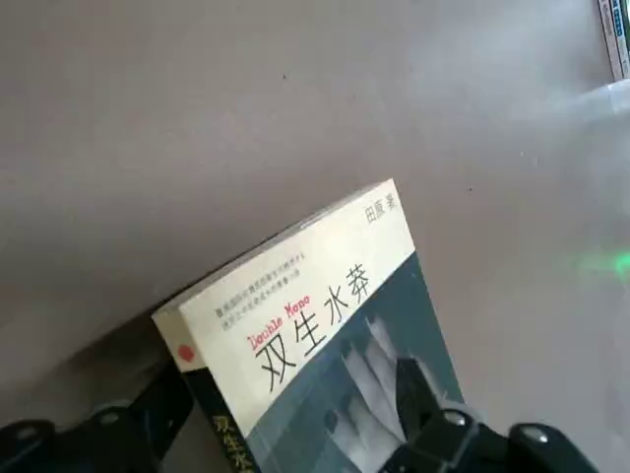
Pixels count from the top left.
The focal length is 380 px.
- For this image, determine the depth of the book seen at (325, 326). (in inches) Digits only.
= 6.7
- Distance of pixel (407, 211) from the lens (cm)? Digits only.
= 27.1
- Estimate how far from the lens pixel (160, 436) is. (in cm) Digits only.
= 11.5
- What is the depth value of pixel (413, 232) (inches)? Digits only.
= 10.8
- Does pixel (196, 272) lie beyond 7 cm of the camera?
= yes
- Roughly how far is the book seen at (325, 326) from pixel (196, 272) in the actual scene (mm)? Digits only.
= 61
